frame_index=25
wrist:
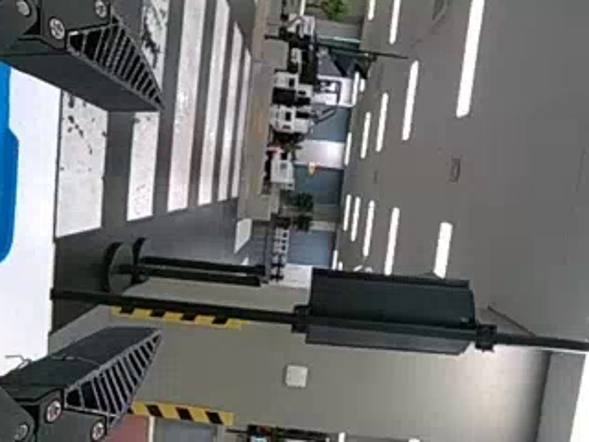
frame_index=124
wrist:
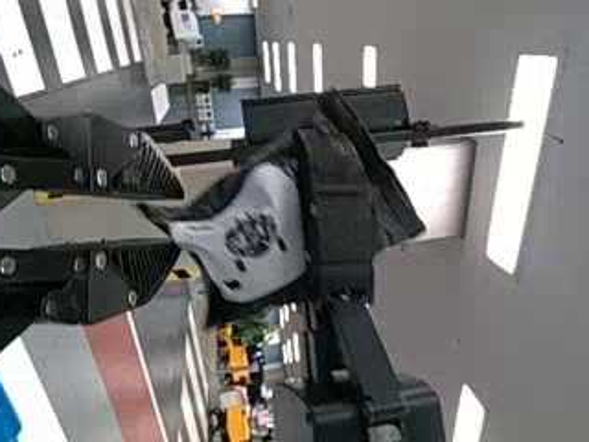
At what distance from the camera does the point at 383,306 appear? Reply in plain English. The point at 383,306 lies at roughly 15.2 feet from the camera.
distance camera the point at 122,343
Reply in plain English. The depth at the point at 122,343 is 11.4 feet.
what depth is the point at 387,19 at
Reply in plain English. The point at 387,19 sits 12.1 feet from the camera.
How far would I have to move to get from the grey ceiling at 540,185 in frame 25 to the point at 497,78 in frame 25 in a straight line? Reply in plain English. The distance of the grey ceiling at 540,185 in frame 25 from the point at 497,78 in frame 25 is about 4.4 feet.
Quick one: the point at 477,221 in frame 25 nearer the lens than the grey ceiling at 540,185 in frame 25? no
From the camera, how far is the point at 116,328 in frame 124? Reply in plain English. Relative to the camera, the point at 116,328 in frame 124 sits at a depth of 11.1 feet.
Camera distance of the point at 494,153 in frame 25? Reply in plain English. In camera coordinates, the point at 494,153 in frame 25 has a depth of 11.3 feet.
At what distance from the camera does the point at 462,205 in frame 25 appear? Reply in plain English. Measured from the camera, the point at 462,205 in frame 25 is 13.1 feet away.
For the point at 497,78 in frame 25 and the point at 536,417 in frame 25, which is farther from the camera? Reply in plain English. Comparing the point at 536,417 in frame 25 and the point at 497,78 in frame 25, the more distant object is the point at 497,78 in frame 25.
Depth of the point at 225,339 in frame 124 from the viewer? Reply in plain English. The point at 225,339 in frame 124 lies at roughly 29.8 feet from the camera.
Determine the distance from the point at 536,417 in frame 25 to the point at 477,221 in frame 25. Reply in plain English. The point at 477,221 in frame 25 lies at a distance from the point at 536,417 in frame 25 of about 5.6 feet.
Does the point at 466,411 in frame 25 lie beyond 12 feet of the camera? no
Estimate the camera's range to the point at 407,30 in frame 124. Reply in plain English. The range from the camera to the point at 407,30 in frame 124 is 11.0 feet.
